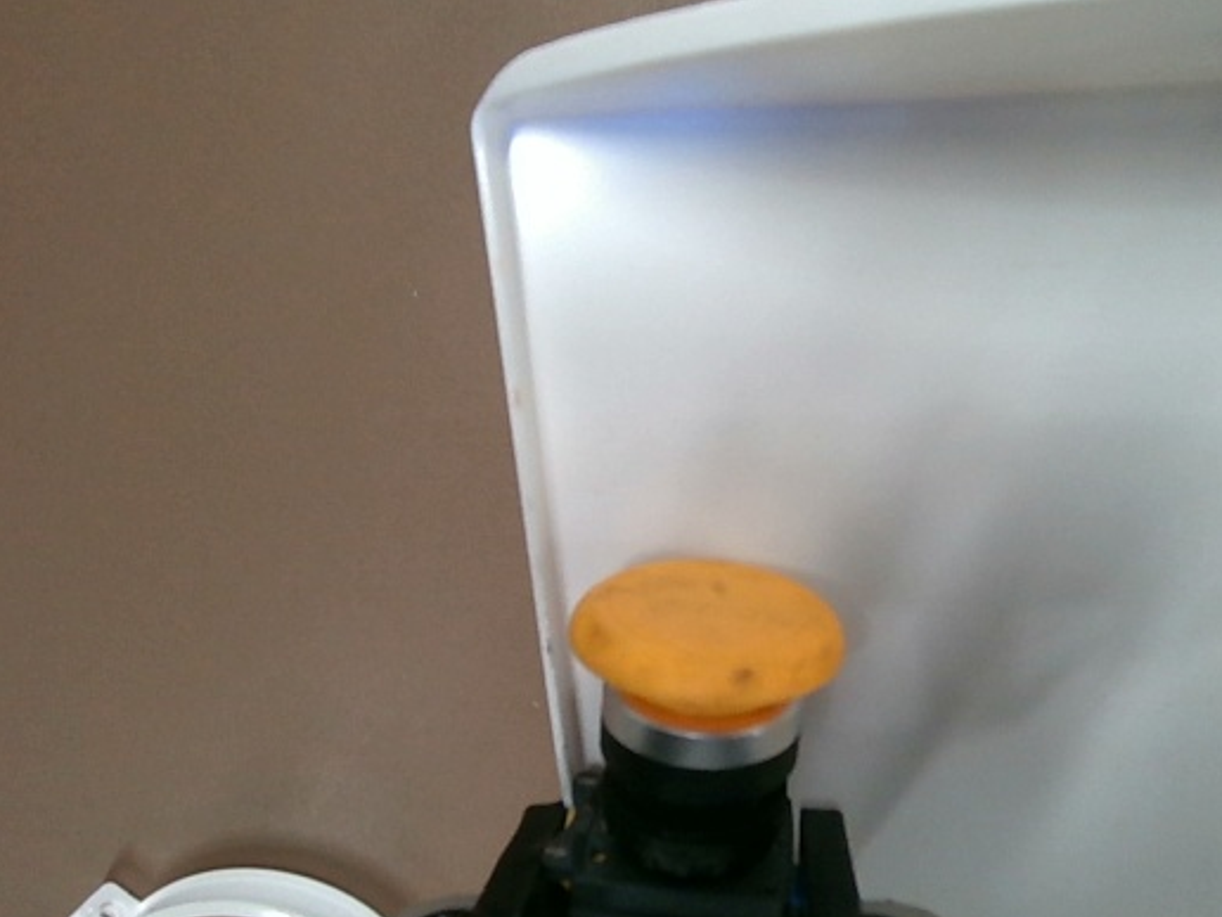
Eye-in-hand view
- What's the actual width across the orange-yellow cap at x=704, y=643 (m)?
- 0.040 m
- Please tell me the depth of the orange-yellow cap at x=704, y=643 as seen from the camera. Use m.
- 0.132 m
